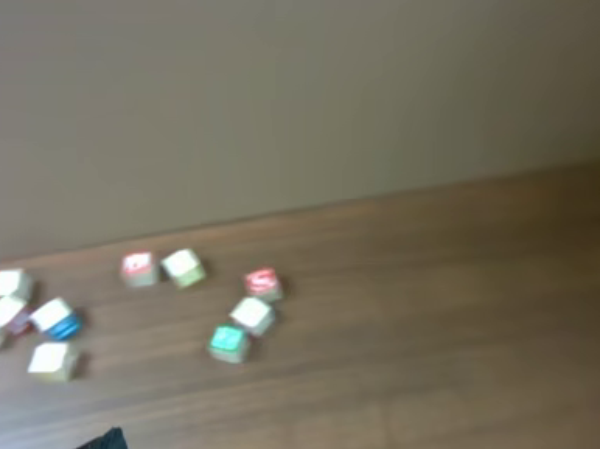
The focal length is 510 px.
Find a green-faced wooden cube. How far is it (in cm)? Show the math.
Pixel: (227, 344)
Edges: (212, 338), (247, 350)
Size in the image = sqrt((247 - 212)^2 + (350 - 338)^2) = 37 px
Real size ≈ 4.1 cm
Distance = focal length * real size / size in the image = 510 * 4.1 / 37 = 56.5 cm
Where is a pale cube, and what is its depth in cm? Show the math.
Pixel: (252, 316)
Edges: (238, 303), (269, 326)
Size in the image = sqrt((269 - 238)^2 + (326 - 303)^2) = 39 px
Real size ≈ 4.5 cm
Distance = focal length * real size / size in the image = 510 * 4.5 / 39 = 58.8 cm
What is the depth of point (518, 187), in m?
0.736
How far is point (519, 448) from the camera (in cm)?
53.4
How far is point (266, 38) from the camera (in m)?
0.482
